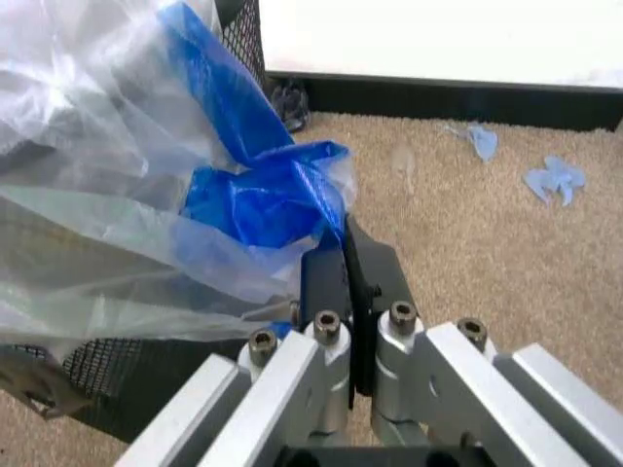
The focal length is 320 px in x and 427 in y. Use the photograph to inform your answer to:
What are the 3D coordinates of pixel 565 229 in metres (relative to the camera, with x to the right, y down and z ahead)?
(0.318, -0.006, 0.384)

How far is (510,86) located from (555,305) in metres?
0.247

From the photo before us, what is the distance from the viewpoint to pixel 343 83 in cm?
48.6

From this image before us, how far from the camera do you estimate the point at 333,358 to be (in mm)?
81

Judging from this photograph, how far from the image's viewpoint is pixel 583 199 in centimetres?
40.4

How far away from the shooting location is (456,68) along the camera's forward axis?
0.450 m

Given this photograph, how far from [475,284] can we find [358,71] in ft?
0.924

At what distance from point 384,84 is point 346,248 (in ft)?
1.353

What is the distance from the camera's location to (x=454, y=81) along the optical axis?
460 mm

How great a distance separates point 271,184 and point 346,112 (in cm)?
41.4

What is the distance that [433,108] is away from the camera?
48.3 cm

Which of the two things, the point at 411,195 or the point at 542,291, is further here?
the point at 411,195

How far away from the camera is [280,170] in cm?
12.4

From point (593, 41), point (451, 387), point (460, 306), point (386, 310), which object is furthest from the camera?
point (593, 41)

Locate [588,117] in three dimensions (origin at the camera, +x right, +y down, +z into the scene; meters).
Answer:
(0.409, -0.130, 0.453)

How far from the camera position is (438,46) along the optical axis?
0.436m

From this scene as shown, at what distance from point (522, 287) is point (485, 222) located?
0.246 feet

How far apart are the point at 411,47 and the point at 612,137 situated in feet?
1.028

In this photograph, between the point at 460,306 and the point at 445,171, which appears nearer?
the point at 460,306

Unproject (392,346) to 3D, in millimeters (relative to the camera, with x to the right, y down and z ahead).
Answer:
(22, 22, 82)

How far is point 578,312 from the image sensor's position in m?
0.332

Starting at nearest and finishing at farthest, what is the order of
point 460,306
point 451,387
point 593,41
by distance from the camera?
point 451,387 < point 460,306 < point 593,41
